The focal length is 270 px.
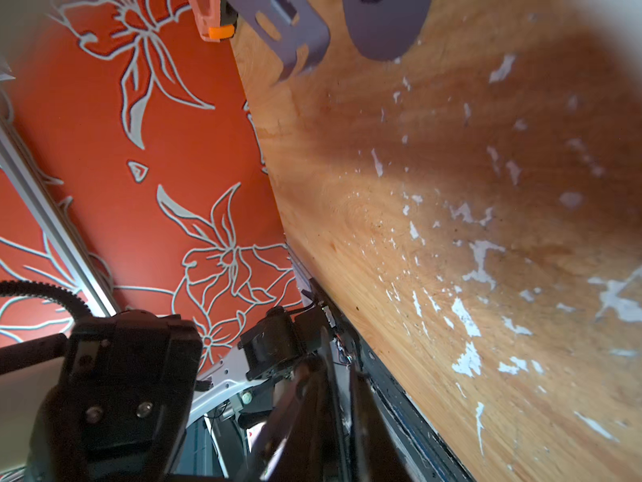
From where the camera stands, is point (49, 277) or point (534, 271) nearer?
point (534, 271)

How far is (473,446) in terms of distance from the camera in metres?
0.198

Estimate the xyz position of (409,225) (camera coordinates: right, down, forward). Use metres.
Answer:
(0.061, -0.010, 0.182)

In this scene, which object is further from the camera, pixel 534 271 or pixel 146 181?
pixel 146 181

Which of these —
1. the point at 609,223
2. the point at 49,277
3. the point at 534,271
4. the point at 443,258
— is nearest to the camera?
the point at 609,223

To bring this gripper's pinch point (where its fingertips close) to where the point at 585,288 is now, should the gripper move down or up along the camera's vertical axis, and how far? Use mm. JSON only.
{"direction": "up", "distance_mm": 32}

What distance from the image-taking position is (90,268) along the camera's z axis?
0.593m

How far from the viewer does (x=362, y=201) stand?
23.6 centimetres

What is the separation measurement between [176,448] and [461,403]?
18.6 cm

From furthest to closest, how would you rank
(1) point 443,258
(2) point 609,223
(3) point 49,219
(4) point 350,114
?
(3) point 49,219 > (4) point 350,114 > (1) point 443,258 > (2) point 609,223

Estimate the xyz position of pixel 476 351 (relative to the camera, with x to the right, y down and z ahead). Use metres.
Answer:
(0.095, 0.063, 0.160)

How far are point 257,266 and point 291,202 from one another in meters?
0.309

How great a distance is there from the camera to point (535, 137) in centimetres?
9.2

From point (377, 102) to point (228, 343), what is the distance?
0.770 metres

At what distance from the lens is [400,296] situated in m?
0.228

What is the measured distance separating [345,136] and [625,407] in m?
0.213

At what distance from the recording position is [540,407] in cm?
12.9

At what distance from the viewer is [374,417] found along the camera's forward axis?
0.238ft

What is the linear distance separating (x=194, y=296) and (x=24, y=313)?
11.99 inches

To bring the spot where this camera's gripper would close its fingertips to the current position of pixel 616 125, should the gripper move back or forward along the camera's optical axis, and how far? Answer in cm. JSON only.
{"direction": "back", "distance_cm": 2.4}

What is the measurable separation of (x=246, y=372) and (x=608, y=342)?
40.8 centimetres

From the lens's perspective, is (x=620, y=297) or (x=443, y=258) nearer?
(x=620, y=297)

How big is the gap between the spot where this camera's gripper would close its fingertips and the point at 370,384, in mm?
330

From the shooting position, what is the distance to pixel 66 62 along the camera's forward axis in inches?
19.97

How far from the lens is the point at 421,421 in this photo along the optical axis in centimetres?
28.3

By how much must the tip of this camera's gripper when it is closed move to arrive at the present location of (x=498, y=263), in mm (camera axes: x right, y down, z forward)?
(79, -39, 28)

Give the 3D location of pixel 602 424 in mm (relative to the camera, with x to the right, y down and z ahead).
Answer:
(113, 69, 103)
